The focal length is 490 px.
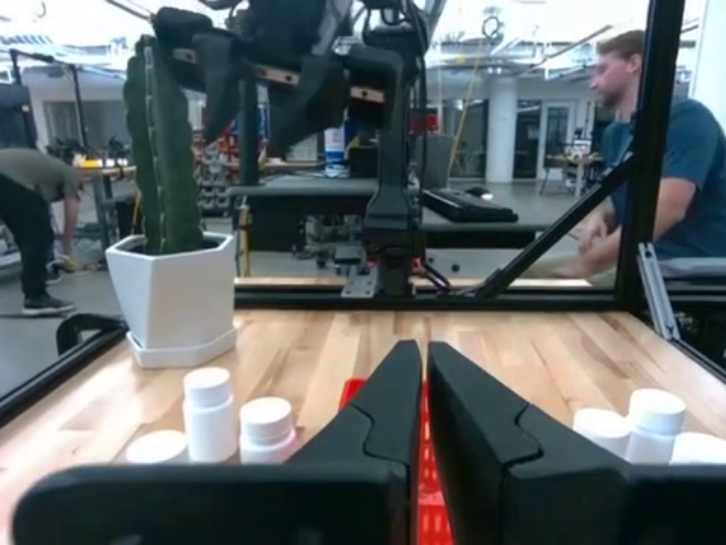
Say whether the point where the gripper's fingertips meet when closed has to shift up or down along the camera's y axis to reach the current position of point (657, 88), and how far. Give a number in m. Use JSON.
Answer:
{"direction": "up", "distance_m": 0.229}

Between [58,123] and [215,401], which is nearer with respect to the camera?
[215,401]

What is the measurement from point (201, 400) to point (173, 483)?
312 mm

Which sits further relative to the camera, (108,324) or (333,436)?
(108,324)

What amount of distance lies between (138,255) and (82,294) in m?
2.94

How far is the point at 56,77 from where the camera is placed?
12.105 ft

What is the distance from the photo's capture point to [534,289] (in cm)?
64.8

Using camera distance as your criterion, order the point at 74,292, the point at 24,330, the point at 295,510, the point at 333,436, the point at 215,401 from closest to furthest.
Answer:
the point at 295,510 → the point at 333,436 → the point at 215,401 → the point at 24,330 → the point at 74,292

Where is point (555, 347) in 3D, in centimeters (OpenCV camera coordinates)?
(19.8, 7.7, 49.6)

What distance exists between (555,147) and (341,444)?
375.2 centimetres

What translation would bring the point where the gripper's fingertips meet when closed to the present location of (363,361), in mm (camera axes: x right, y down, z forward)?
(-13, 70, 388)

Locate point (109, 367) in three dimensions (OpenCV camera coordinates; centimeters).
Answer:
(-26.5, 9.9, 51.8)

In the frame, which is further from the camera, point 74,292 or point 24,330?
point 74,292

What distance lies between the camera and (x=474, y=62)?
10.830 ft

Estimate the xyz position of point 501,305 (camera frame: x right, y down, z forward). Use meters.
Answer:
(0.174, 0.041, 0.610)

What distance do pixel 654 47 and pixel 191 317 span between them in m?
0.58

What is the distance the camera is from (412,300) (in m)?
0.61

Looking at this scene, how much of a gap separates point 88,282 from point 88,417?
10.454 feet

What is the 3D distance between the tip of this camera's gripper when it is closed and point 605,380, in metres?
0.39

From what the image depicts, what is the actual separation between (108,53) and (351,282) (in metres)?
3.91

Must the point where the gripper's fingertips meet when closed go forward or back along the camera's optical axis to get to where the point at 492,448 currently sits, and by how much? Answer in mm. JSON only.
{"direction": "back", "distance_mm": 47}

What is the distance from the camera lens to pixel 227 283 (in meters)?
0.52

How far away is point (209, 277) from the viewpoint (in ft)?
1.67

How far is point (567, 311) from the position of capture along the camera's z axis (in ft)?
1.94

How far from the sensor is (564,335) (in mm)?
520

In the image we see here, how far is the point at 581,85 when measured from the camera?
3.28 metres

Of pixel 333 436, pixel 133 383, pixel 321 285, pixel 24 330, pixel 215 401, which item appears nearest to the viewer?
pixel 333 436
